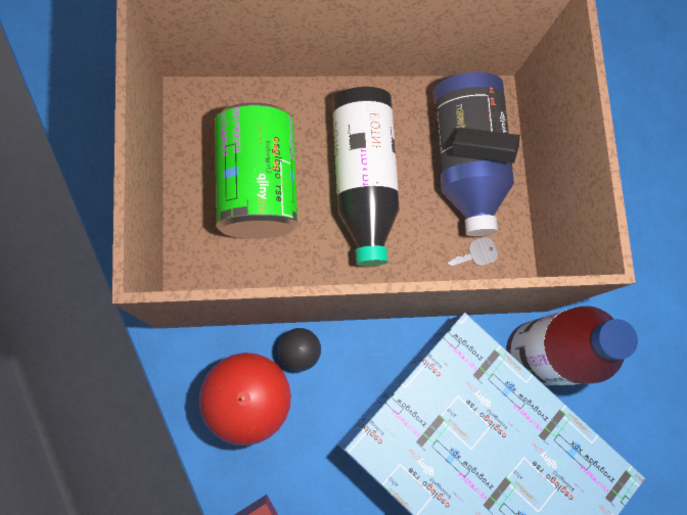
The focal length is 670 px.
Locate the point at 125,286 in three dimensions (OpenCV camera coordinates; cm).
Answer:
(-15.3, 2.0, 47.2)

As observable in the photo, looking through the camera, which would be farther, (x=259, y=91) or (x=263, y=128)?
(x=259, y=91)

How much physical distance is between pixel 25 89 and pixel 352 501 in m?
1.26

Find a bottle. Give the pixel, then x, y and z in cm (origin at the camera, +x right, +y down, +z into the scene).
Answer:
(465, 173), at (11.3, -7.8, 61.9)

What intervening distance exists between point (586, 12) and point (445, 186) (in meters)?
0.19

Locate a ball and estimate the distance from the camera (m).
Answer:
(299, 349), 0.598 m

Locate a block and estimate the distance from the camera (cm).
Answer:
(486, 144), 59.6 cm

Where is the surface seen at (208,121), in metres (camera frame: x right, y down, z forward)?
(-0.135, -0.136, 0.672)

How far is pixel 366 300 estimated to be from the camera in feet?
1.70

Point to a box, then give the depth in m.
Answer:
[485, 437], 0.573 m

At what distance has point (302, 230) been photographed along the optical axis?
0.66 m

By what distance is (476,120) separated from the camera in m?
0.62

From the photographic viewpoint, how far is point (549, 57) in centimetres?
62.5

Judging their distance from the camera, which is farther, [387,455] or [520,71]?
[520,71]

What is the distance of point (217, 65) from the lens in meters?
0.66

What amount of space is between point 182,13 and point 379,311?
11.98 inches

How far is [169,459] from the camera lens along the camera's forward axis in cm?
135.1

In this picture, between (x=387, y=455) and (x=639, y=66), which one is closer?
(x=387, y=455)

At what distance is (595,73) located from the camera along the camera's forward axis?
0.54 meters

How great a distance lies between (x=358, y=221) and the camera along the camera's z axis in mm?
617

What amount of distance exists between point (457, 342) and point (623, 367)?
0.20 metres
